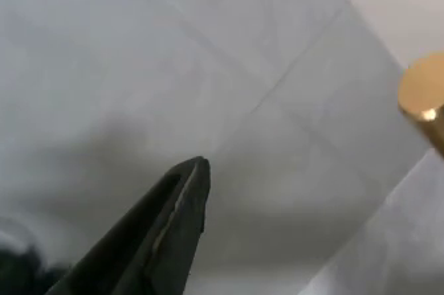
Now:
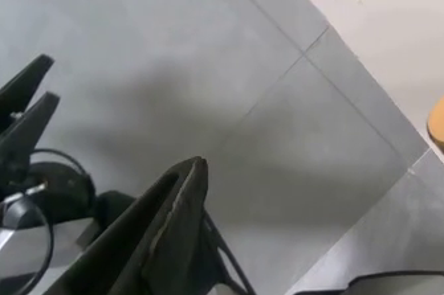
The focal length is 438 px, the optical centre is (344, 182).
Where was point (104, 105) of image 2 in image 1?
[49, 163]
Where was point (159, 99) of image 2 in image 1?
[110, 154]
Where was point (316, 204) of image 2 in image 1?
[289, 242]
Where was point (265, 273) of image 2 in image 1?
out of view
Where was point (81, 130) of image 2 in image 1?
[23, 195]
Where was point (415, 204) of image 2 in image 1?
[393, 236]
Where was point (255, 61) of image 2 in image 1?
[212, 109]
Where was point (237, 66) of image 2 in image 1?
[193, 115]
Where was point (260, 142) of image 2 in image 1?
[225, 187]
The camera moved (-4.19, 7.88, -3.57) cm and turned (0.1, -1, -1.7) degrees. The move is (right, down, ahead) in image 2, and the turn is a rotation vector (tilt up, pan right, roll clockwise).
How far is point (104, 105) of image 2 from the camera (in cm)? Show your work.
Same point in image 1: (49, 163)
Lens distortion: small
Corrected for the turn = (49, 163) rotated by (-0.1, 1, 1.7) degrees = (61, 155)
Disparity in y = 155 - 105 = 50 px
Pixels from centre = 155 - 182 = -27 px
Depth = (focal length · move down - pixels from centre · move ahead) / disparity = (438 · 7.88 - (-27) · (-3.57)) / 50 = (3451.44 - 96.39) / 50 = 3355.05 / 50 = 67.1 cm
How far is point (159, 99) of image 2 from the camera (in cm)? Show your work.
Same point in image 1: (110, 154)
Lens distortion: small
Corrected for the turn = (110, 154) rotated by (-0.1, 1, 1.7) degrees = (121, 148)
Disparity in y = 148 - 99 = 49 px
Pixels from centre = 148 - 182 = -34 px
Depth = (focal length · move down - pixels from centre · move ahead) / disparity = (438 · 7.88 - (-34) · (-3.57)) / 49 = (3451.44 - 121.38) / 49 = 3330.06 / 49 = 68.0 cm
